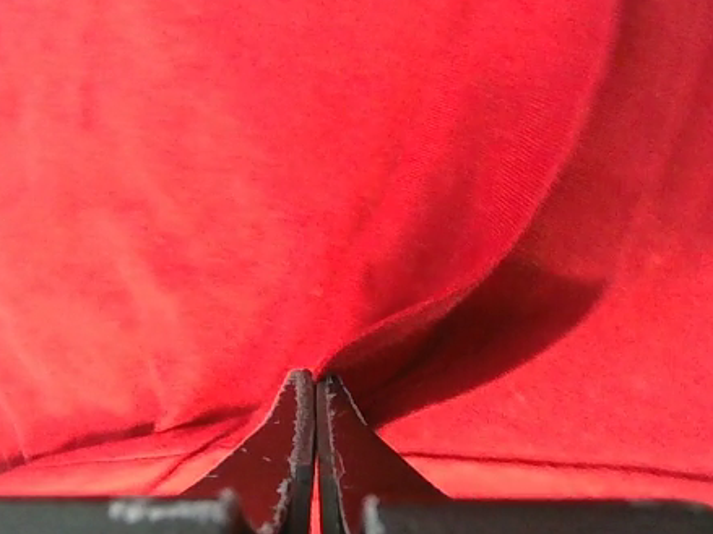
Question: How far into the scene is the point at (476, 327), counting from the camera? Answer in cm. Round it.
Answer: 17 cm

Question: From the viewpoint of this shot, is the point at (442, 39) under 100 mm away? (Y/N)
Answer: N

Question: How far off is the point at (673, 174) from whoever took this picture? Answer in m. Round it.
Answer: 0.13 m

